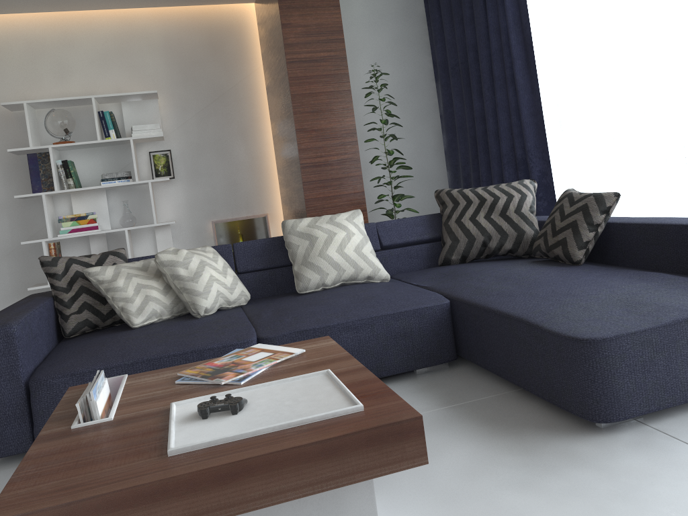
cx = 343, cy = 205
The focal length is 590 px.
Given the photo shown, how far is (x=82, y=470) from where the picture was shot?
1149mm

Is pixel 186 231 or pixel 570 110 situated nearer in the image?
pixel 570 110

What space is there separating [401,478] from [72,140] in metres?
4.29

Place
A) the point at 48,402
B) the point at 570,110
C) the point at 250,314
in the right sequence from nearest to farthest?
the point at 48,402 < the point at 250,314 < the point at 570,110

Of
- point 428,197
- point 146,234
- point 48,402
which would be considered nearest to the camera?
point 48,402

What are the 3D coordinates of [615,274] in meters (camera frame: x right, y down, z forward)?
(1.12, 0.29, 2.44)

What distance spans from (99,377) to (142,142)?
3.79 meters

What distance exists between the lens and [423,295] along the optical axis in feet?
8.66

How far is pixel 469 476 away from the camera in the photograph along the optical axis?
161cm

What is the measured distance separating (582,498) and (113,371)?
159 centimetres

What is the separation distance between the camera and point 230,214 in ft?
17.3

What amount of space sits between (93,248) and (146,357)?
121 inches

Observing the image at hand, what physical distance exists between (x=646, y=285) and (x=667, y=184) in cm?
127

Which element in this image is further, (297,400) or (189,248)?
(189,248)

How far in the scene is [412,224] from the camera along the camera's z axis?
350 cm

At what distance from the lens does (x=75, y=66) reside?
4951 mm

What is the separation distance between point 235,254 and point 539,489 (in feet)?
6.73

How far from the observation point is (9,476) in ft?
6.62

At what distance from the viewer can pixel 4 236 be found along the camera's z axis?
15.7 feet

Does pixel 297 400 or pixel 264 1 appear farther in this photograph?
pixel 264 1

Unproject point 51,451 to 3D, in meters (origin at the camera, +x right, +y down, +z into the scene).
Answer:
(-0.63, 0.53, 1.27)

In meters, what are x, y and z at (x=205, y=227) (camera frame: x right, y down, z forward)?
(-1.21, 0.20, 5.22)

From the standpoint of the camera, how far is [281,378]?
157 cm
